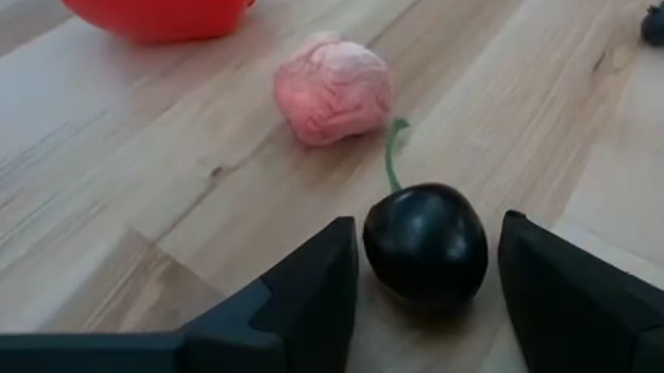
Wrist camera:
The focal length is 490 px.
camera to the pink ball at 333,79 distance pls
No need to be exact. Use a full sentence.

The camera is separated from the pink ball at 333,79 by 12 centimetres.

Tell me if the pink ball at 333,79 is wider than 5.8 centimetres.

nope

